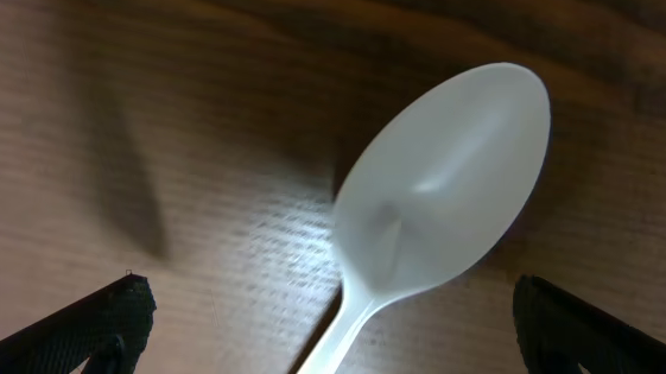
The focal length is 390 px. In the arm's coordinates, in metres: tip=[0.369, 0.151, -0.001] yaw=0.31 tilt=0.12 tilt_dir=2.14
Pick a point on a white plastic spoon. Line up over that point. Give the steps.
White plastic spoon: at (439, 183)
Going straight down, the gripper lands at: (326, 271)
Gap right in the picture ≈ 0.026 m
Gap up in the picture ≈ 0.031 m
Picture right, in the arm's axes = (cos(yaw), sin(yaw)) = (cos(0.31), sin(0.31)) = (0.952, 0.305)
Picture up, in the arm's axes = (-sin(yaw), cos(yaw)) = (-0.305, 0.952)
Move = gap right × picture right + gap up × picture up = 0.026 × (0.952, 0.305) + 0.031 × (-0.305, 0.952) = (0.015, 0.037) m
Target = tip + move = (0.369, 0.151) + (0.015, 0.037) = (0.384, 0.188) m
Distance to move = √(0.015² + 0.037²) = 0.040 m
Lined up before moving (within 0.02 m)? 0.040 ≥ 0.02, so no
